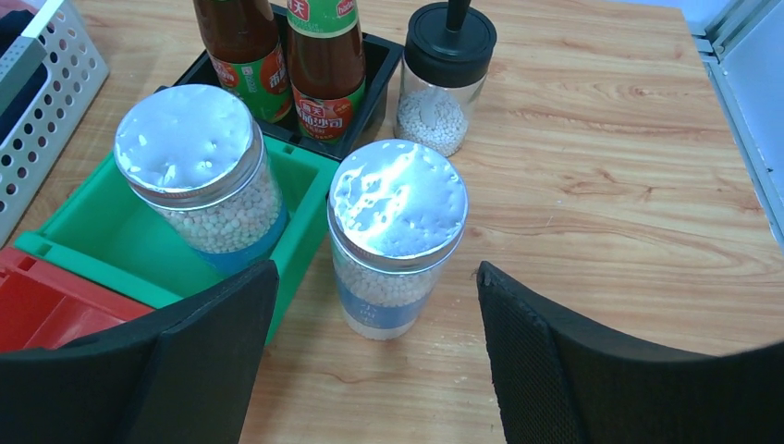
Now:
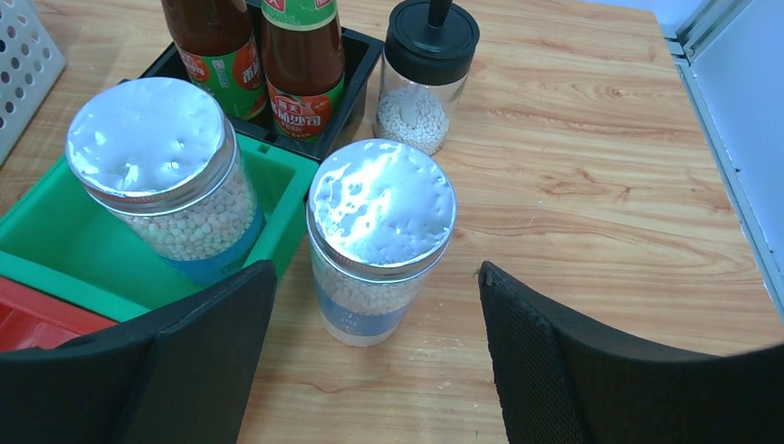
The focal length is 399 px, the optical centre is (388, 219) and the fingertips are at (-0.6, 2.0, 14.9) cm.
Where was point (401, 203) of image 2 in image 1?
[415, 199]
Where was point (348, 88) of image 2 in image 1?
[368, 91]
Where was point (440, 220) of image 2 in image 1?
[452, 215]
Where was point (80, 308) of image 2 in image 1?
[123, 296]
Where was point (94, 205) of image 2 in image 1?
[137, 201]
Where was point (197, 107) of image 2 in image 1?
[228, 111]
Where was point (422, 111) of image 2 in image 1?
[441, 113]
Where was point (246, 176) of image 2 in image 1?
[272, 175]
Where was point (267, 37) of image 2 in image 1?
[292, 44]
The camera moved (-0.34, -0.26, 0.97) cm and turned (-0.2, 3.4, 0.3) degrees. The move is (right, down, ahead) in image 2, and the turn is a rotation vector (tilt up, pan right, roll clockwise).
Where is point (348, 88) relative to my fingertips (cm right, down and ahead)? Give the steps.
Same point in image 1: (368, 91)
Lens distortion: small
Without the rotation = (368, 91) rotated by (0.2, -3.4, -0.3) degrees = (343, 89)
Disparity in x = 343 - 348 = -5 px, too small to triangulate
Depth by eye: about 27.3 cm
Right of the camera = (x - centre x) * depth / focal length = (348 - 388) * 27.3 / 399 = -2.7 cm
Down from the camera = (y - centre y) * depth / focal length = (88 - 219) * 27.3 / 399 = -9.0 cm
Offset = (right, down, depth) - fingertips = (-2.7, -9.0, 27.3) - (-0.6, 2.0, 14.9) = (-2.1, -11.0, 12.4) cm
Would the fingertips close on that exact spot? no
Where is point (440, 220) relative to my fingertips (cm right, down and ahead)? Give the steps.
Same point in image 1: (452, 215)
Lens distortion: small
Without the rotation = (452, 215) rotated by (0.2, -3.4, -0.3) degrees = (428, 213)
Disparity in x = 428 - 440 = -12 px
Pixels from centre = 428 - 388 = 40 px
Depth = (focal length * move right - pixels from centre * move ahead) / disparity = (399 * (-0.34) - 40 * 0.97) / (-12) = (-135.66 - 38.8) / (-12) = -174.46 / (-12) = 14.5 cm
Right of the camera = (x - centre x) * depth / focal length = (440 - 388) * 14.5 / 399 = 1.9 cm
Down from the camera = (y - centre y) * depth / focal length = (220 - 219) * 14.5 / 399 = 0.0 cm
Offset = (right, down, depth) - fingertips = (1.9, 0.0, 14.5) - (-0.6, 2.0, 14.9) = (2.5, -2.0, -0.4) cm
Would the fingertips close on that exact spot? maybe
